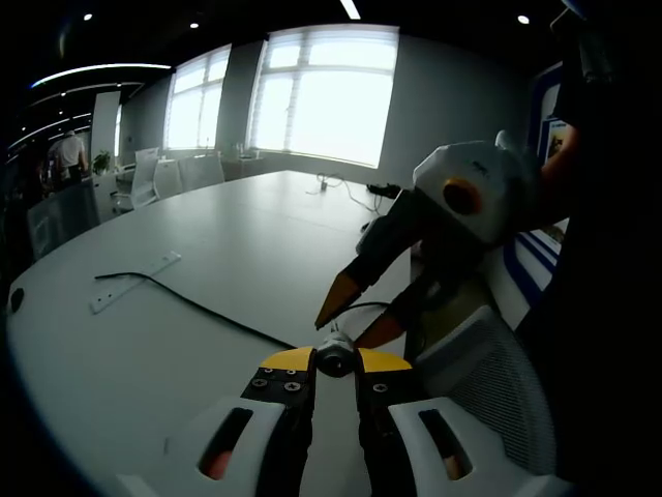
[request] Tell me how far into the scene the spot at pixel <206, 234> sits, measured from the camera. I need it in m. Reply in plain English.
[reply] Its depth is about 0.62 m.
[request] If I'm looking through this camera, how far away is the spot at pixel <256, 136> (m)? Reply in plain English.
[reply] Looks like 2.62 m.
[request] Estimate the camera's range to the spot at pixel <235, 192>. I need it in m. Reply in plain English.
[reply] Depth: 1.11 m.
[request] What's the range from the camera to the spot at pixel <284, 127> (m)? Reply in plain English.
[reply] Close to 2.44 m.
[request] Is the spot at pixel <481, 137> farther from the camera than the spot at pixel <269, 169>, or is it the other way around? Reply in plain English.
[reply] The spot at pixel <269, 169> is further.
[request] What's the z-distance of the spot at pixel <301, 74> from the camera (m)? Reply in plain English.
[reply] The camera is 2.05 m from the spot at pixel <301, 74>.
